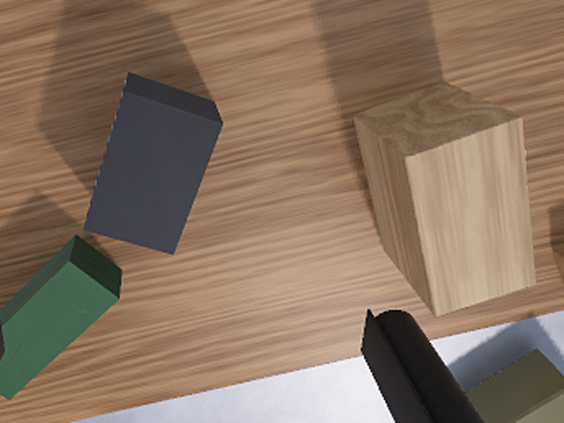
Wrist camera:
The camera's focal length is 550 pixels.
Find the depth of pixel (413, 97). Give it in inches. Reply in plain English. Along the camera's viewing axis, pixel (413, 97) is 9.5 inches out.
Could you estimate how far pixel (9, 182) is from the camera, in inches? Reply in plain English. The distance from the camera to pixel (9, 182) is 8.8 inches.
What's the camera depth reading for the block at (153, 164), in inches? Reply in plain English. By my estimate, the block at (153, 164) is 7.9 inches from the camera.
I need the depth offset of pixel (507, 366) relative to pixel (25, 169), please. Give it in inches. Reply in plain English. Relative to the camera, pixel (507, 366) is deeper than pixel (25, 169) by 4.1 inches.
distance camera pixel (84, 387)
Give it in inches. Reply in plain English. The photo places pixel (84, 387) at a depth of 10.9 inches.
